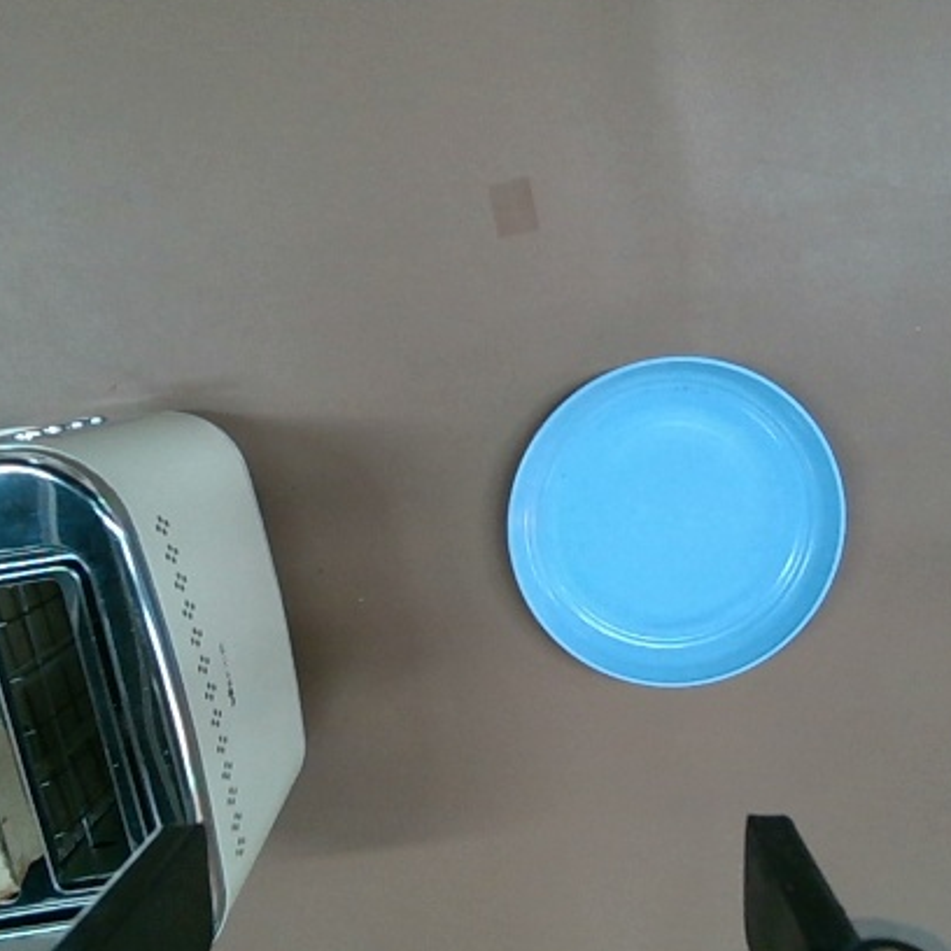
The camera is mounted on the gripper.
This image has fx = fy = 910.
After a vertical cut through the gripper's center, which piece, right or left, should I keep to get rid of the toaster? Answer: Right.
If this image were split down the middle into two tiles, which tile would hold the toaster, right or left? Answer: Left.
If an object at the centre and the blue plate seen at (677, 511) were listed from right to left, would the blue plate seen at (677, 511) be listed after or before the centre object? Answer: Before.
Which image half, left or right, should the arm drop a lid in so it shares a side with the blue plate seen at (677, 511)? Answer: Right.
